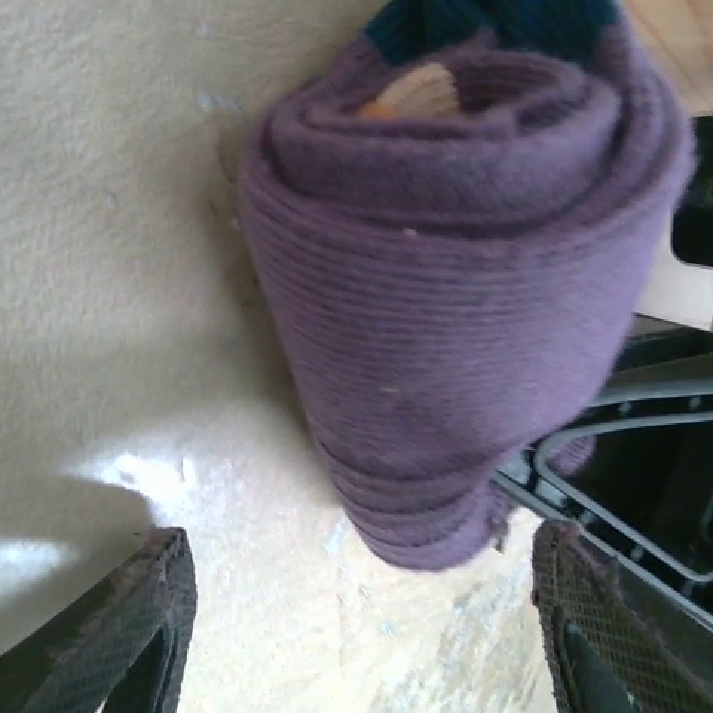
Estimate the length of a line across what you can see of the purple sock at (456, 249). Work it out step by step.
Physical span ~ 6.4 cm
Edges: (266, 117), (614, 359)
Apparent span = sqrt((614 - 266)**2 + (359 - 117)**2) = 424 px
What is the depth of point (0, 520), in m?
0.079
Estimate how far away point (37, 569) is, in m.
0.084
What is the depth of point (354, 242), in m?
0.072
